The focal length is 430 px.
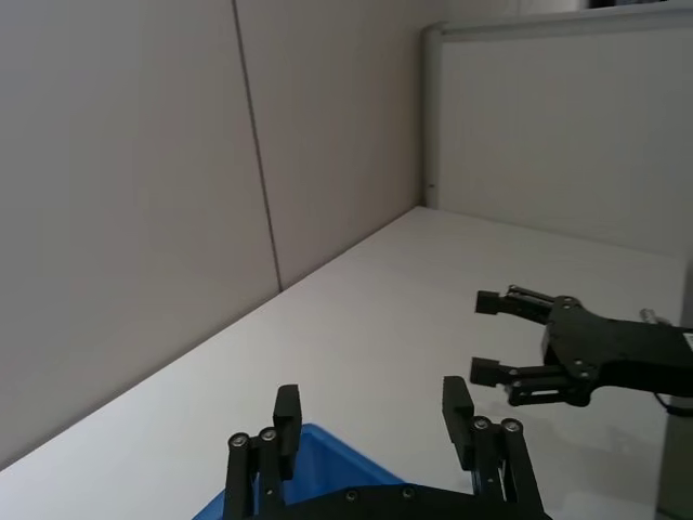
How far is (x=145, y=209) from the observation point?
0.462 metres

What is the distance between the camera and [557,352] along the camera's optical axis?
0.878 feet

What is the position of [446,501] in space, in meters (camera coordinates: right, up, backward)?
(0.028, -0.071, -0.121)

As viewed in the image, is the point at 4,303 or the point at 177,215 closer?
the point at 4,303

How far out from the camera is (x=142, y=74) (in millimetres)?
428

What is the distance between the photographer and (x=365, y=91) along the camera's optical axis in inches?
28.90

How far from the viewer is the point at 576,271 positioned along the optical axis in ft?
2.165

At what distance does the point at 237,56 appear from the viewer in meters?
0.517

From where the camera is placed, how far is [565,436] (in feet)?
1.301

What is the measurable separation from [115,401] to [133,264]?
0.151 m

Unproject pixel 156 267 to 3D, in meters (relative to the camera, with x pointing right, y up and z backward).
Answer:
(-0.220, -0.016, -0.487)

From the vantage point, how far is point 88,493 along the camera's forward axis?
1.208ft

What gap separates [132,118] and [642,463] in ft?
1.879

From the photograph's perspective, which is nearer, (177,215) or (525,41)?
(177,215)

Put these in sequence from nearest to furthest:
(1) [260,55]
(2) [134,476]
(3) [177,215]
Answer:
(2) [134,476] < (3) [177,215] < (1) [260,55]

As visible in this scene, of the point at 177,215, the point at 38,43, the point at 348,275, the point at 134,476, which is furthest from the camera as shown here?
the point at 348,275

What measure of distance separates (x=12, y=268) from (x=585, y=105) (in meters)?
0.798

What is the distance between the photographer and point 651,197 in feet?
2.227

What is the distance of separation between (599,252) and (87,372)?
29.75 inches

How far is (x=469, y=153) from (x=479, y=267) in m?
0.270

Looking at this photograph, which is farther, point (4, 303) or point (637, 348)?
point (4, 303)

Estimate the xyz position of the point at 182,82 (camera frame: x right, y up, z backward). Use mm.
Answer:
(-182, 187, -466)

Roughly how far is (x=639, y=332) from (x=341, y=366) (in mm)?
309
